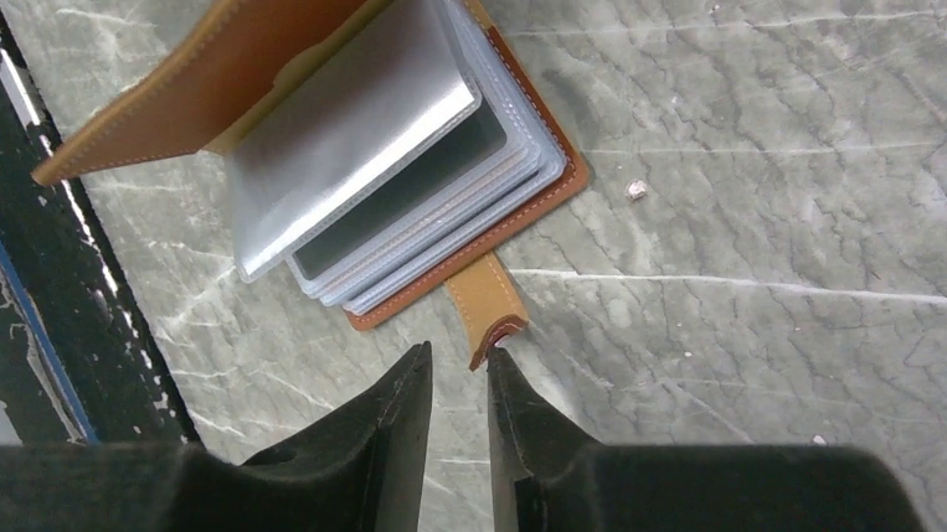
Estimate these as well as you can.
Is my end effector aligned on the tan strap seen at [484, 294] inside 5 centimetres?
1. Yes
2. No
1. Yes
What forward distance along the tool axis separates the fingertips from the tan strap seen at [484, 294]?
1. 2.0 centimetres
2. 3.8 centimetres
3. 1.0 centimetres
2. 3.8 centimetres
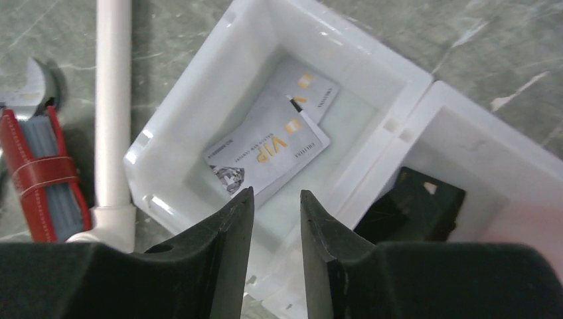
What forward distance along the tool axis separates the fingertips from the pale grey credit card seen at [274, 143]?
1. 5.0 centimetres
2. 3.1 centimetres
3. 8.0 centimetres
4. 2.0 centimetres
3. 8.0 centimetres
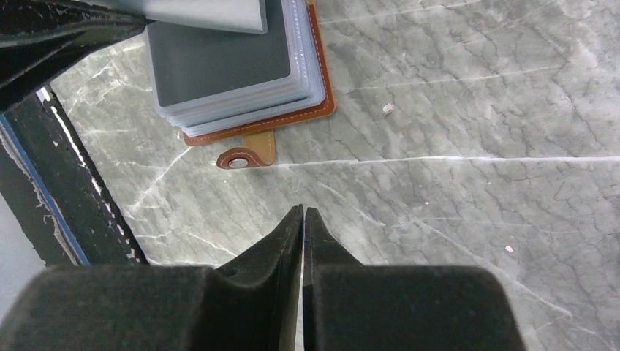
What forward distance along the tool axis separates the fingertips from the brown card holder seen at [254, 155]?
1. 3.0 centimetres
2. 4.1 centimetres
1. 3.0 centimetres
